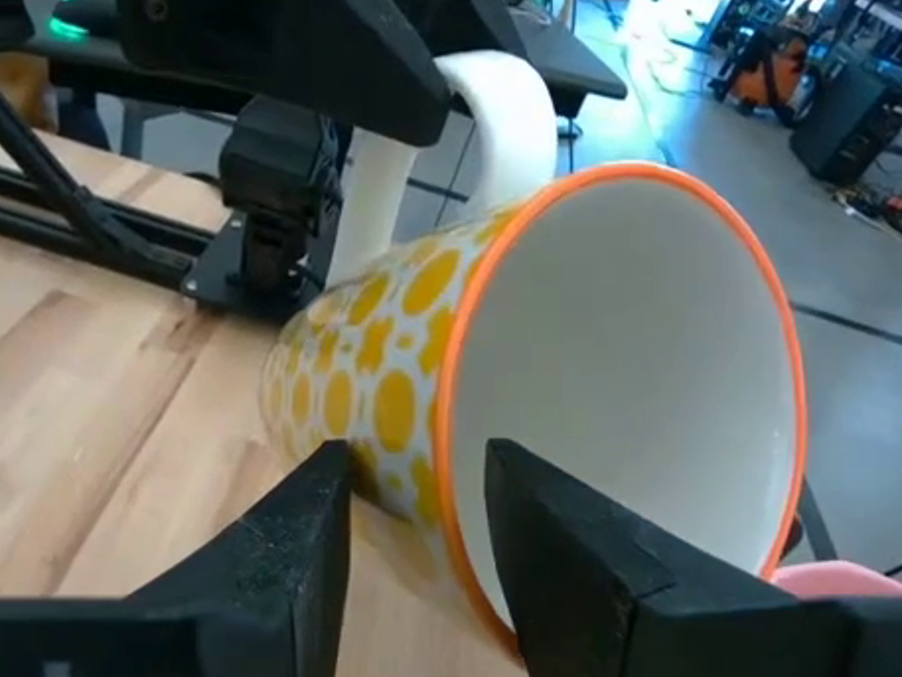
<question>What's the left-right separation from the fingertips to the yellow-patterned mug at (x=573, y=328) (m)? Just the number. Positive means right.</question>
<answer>0.037</answer>
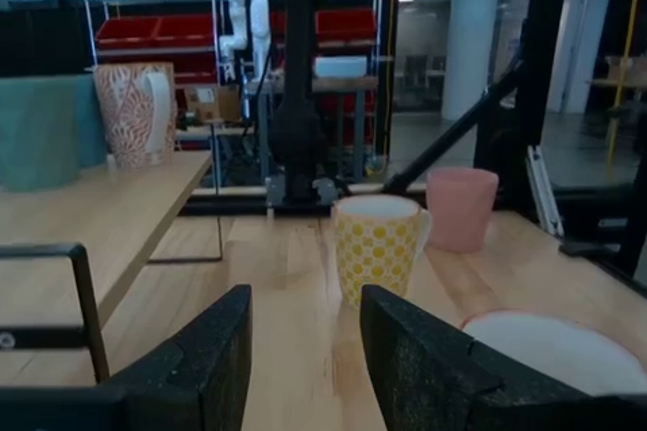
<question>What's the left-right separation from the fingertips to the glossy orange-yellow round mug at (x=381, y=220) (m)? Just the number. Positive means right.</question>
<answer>0.091</answer>
